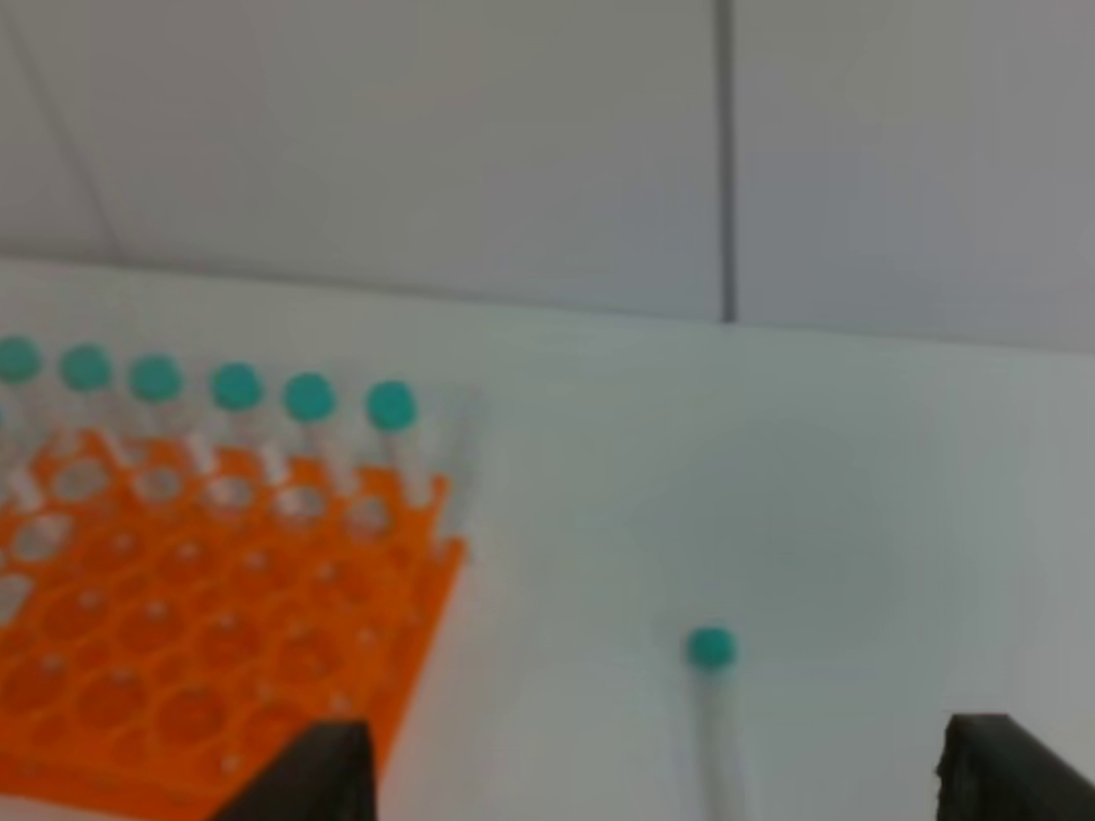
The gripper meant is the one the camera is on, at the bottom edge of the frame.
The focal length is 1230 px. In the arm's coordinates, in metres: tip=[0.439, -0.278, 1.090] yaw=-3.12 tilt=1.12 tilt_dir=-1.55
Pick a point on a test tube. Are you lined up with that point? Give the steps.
Test tube: at (719, 748)
Where the gripper would land if it went straight down: below the image
Gap right in the image ≈ 0.038 m
Gap up in the image ≈ 0.212 m
Image right, in the arm's axes = (cos(yaw), sin(yaw)) = (cos(-3.12), sin(-3.12)) = (-1.000, -0.022)
Image up, in the arm's axes = (-sin(yaw), cos(yaw)) = (0.022, -1.000)
Move = gap right · image right + gap up · image up = 0.038 · (-1.000, -0.022) + 0.212 · (0.022, -1.000) = (-0.033, -0.213) m
Goal = tip + move = (0.439, -0.278) + (-0.033, -0.213) = (0.406, -0.491) m
Length of the move = √((-0.033)² + (-0.213)²) = 0.216 m
Lined up (within 0.02 m)? 0.216 ≥ 0.02, so no
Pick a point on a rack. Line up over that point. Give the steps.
Rack: at (183, 650)
Where the gripper would land if it went straight down: below the image
Gap right in the image ≈ -0.184 m
Gap up in the image ≈ 0.236 m
Image right, in the arm's axes = (cos(yaw), sin(yaw)) = (cos(-3.12), sin(-3.12)) = (-1.000, -0.022)
Image up, in the arm's axes = (-sin(yaw), cos(yaw)) = (0.022, -1.000)
Move = gap right · image right + gap up · image up = -0.184 · (-1.000, -0.022) + 0.236 · (0.022, -1.000) = (0.189, -0.232) m
Goal = tip + move = (0.439, -0.278) + (0.189, -0.232) = (0.628, -0.510) m
Length of the move = √(0.189² + (-0.232)²) = 0.299 m
Lined up already (within 0.02 m)? 0.299 ≥ 0.02, so no
